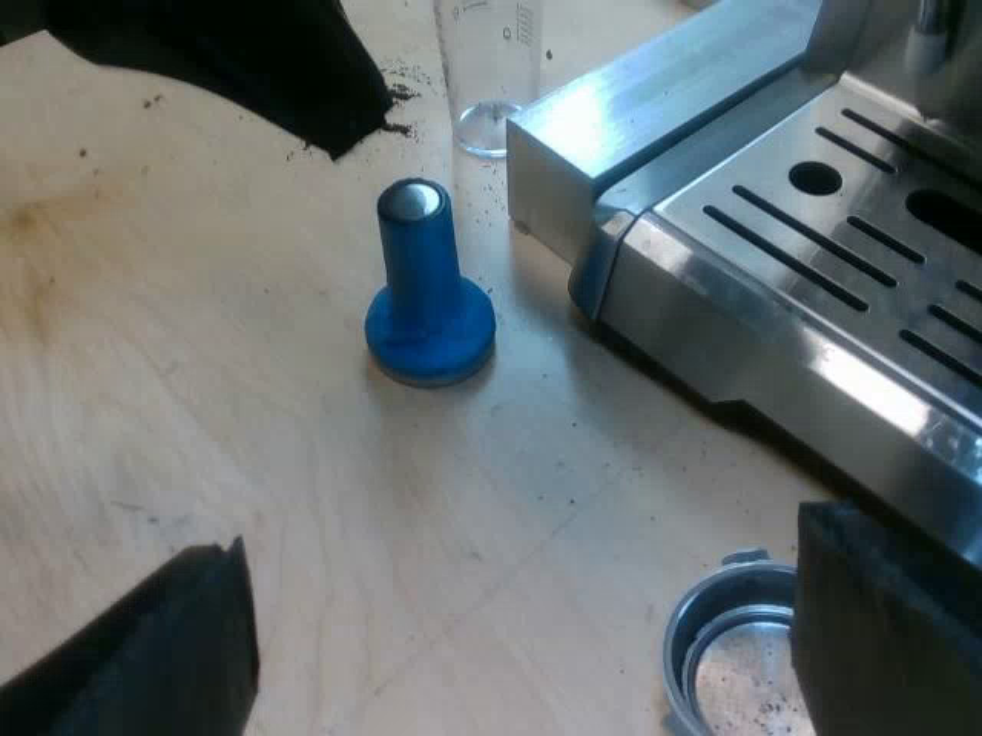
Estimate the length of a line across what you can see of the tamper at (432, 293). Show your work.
Physical span ≈ 7.7 cm
Opposite edges: (424, 387), (443, 185)
Apparent span = √((443 - 424)² + (387 - 185)²) = 203 px
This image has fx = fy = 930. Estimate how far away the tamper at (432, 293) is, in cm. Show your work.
Distance = focal length × physical span / apparent span = 930 × 7.7 / 203 = 35.3 cm
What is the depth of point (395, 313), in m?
0.349
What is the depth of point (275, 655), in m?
0.294
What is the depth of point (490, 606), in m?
0.302
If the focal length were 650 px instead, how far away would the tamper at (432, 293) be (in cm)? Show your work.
Distance = focal length × physical span / apparent span = 650 × 7.7 / 203 = 24.7 cm
